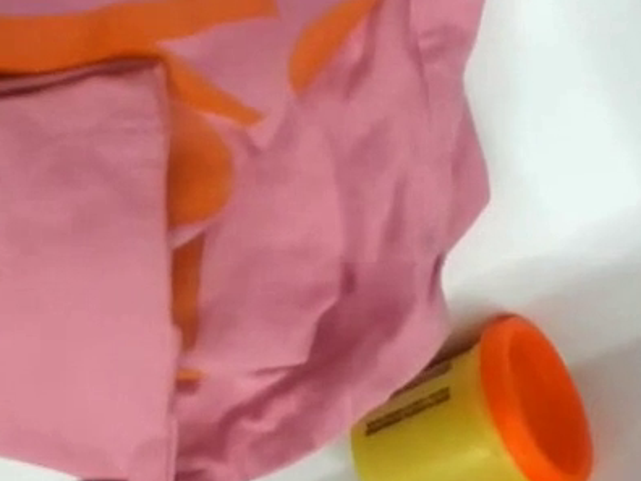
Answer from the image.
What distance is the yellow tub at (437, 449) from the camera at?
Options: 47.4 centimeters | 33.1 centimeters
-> 33.1 centimeters
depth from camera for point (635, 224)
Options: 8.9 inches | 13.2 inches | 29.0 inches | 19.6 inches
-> 13.2 inches
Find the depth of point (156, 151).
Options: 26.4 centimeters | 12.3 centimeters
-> 26.4 centimeters
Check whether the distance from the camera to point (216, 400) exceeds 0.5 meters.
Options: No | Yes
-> No
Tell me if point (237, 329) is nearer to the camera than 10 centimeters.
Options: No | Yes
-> No
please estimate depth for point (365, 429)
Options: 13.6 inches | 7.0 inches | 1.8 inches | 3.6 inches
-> 13.6 inches
